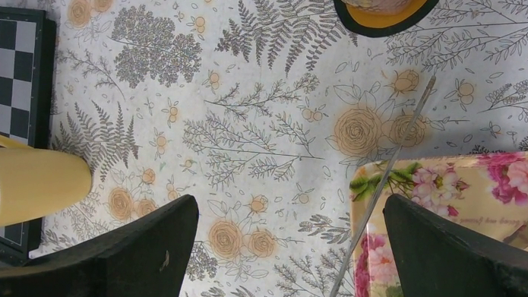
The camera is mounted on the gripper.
Question: Which way must the camera pan, right or left, for the yellow mug at pixel (26, 181) to leave the frame without ever passing the middle?
Answer: Right.

Question: Want the round yellow-and-black coaster at pixel (373, 25) farther from the image centre? Push it from which side, left or right?
Answer: Left.

Question: Is there more horizontal room between the yellow mug at pixel (26, 181) and the right edge of the photo than between it and the left edge?
Answer: Yes.

